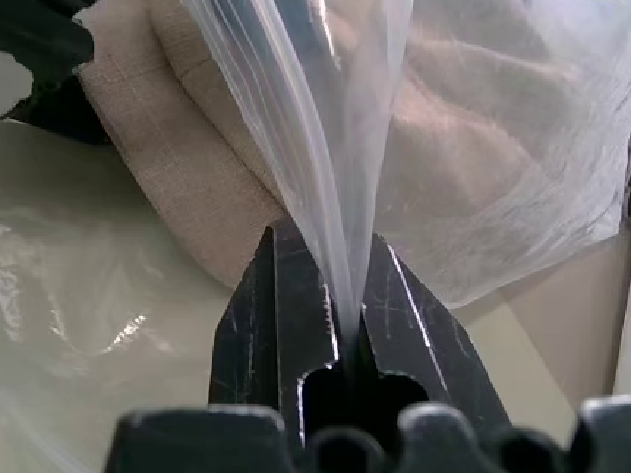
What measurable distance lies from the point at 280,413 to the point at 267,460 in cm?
1.1

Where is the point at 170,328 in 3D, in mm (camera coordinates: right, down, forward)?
(-42, 27, 167)

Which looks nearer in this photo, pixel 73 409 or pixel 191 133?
pixel 73 409

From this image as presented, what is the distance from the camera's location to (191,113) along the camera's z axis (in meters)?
0.190

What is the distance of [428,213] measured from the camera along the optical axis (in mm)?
211

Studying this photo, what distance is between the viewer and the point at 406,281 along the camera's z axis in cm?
8.0

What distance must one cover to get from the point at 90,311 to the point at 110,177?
45mm

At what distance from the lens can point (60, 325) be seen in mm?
148

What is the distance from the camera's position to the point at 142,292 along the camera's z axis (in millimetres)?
167

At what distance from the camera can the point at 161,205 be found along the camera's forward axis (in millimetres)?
174

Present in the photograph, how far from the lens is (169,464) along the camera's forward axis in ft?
0.176

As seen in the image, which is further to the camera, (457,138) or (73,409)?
(457,138)

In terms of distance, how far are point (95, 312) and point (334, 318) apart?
10.5 centimetres

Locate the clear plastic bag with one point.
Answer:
[400, 41]

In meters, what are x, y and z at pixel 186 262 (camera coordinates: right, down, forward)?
(-0.040, 0.008, 0.180)

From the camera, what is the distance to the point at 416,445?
6.1 cm
